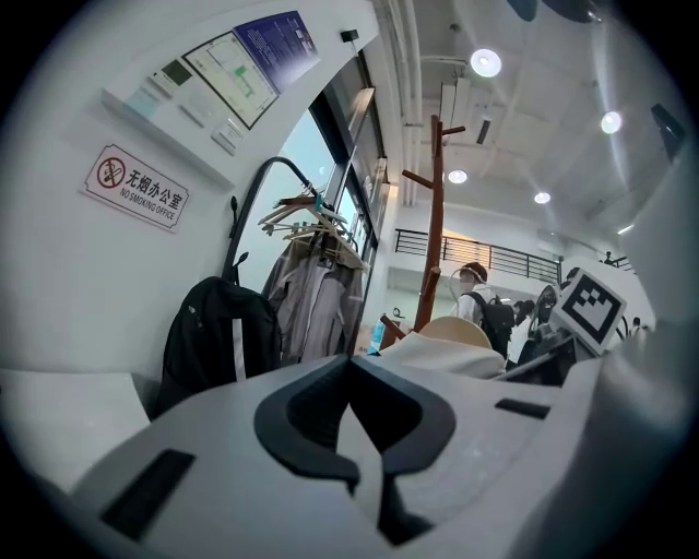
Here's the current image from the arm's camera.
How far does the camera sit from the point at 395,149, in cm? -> 319.7 cm
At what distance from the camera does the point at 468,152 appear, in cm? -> 316.4 cm
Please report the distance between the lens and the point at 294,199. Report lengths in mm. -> 636 mm
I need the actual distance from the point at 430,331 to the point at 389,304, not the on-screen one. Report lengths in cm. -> 456.5 cm
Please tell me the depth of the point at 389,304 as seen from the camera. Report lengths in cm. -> 458.4 cm
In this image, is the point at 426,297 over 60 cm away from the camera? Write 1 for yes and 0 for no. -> 0
